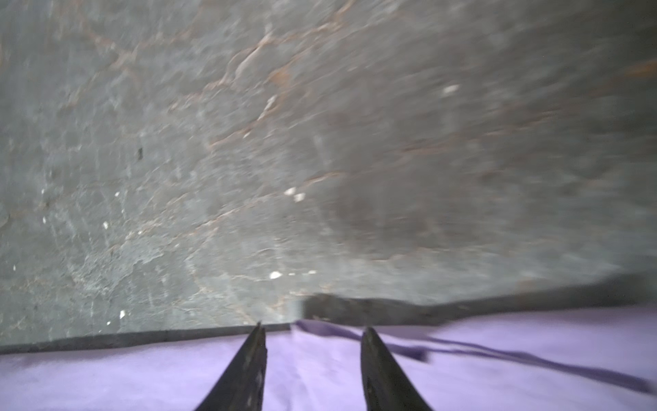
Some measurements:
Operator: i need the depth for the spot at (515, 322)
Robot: about 12.0 cm
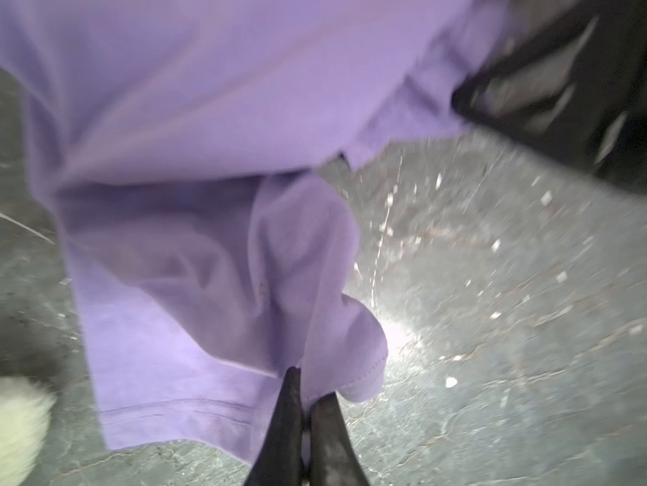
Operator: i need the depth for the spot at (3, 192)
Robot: about 14.6 cm
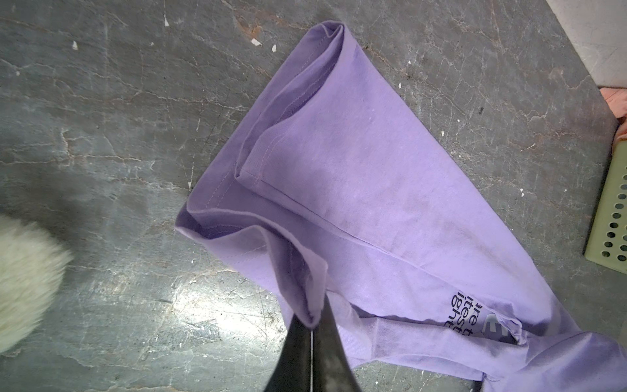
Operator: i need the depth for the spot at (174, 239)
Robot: about 16.0 cm
